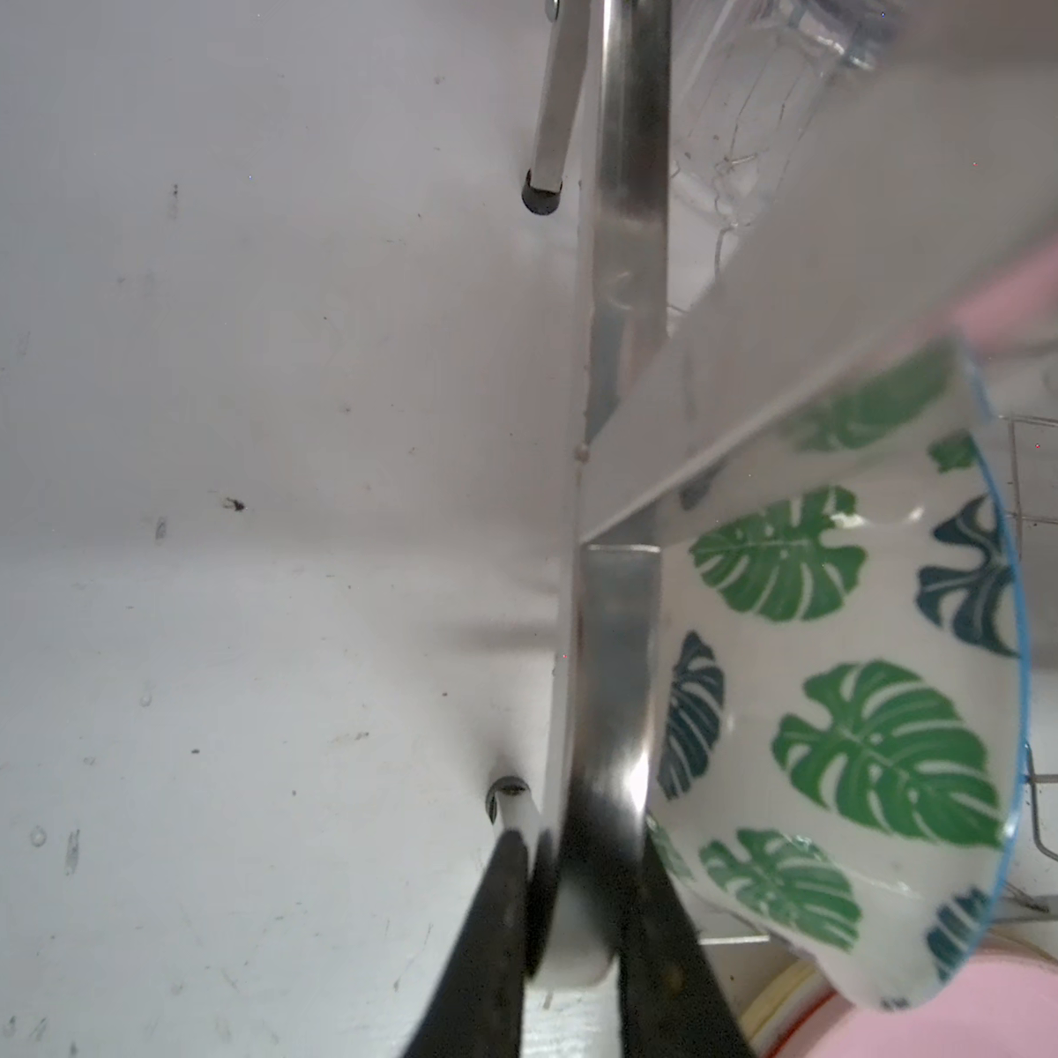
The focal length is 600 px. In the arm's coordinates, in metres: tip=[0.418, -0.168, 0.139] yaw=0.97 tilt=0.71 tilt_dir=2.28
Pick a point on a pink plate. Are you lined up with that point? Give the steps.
Pink plate: pixel (1017, 1008)
Where the gripper would land, going straight down: (566, 859)
Gap right in the picture ~ 0.178 m
Gap up in the picture ~ -0.083 m
Picture right, in the arm's axes = (cos(yaw), sin(yaw)) = (cos(0.97), sin(0.97)) = (0.565, 0.825)
Picture up, in the arm's axes = (-sin(yaw), cos(yaw)) = (-0.825, 0.565)
Move = gap right * picture right + gap up * picture up = 0.178 * (0.565, 0.825) + (-0.083) * (-0.825, 0.565) = (0.169, 0.100) m
Goal = tip + move = (0.418, -0.168) + (0.169, 0.100) = (0.587, -0.068) m
Length of the move = sqrt(0.169**2 + 0.100**2) = 0.196 m
Lined up (within 0.02 m)? 0.196 >= 0.02, so no
